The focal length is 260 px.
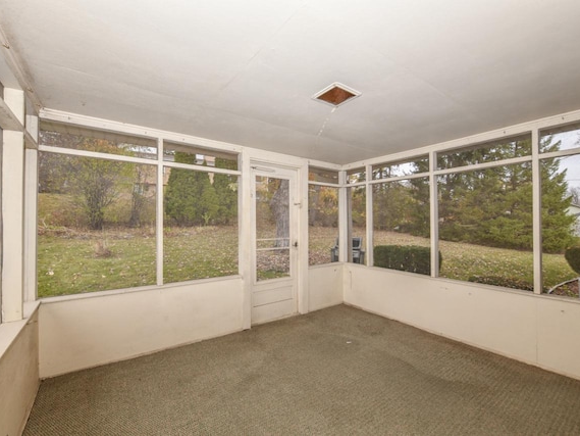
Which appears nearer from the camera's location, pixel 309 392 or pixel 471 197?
pixel 309 392

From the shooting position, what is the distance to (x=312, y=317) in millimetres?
4078

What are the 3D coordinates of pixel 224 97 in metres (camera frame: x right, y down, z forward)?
(-0.54, -1.01, 2.25)

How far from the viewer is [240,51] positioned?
64.4 inches

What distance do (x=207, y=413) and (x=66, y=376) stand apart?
1.53 meters

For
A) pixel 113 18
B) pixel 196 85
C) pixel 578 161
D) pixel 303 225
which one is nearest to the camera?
pixel 113 18

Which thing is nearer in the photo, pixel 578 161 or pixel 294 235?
pixel 578 161

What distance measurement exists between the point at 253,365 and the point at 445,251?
2.88m

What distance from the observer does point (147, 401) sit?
217 centimetres

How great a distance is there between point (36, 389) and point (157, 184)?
2.09 m

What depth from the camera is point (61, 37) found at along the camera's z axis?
1531mm

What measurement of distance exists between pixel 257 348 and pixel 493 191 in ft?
11.4

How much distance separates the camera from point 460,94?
7.00ft

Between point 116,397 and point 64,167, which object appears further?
point 64,167

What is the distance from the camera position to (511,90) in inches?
80.5

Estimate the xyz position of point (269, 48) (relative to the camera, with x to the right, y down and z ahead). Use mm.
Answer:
(-117, -1016, 1598)

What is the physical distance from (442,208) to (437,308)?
133cm

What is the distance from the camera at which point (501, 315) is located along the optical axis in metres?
2.83

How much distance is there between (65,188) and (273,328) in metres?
2.86

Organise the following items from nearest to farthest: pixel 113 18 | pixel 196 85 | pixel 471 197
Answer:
1. pixel 113 18
2. pixel 196 85
3. pixel 471 197

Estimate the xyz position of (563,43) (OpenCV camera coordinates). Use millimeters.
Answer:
(1597, -1015, 1489)

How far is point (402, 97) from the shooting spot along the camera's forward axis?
220cm

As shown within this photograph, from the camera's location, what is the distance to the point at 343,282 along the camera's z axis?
4.78 m
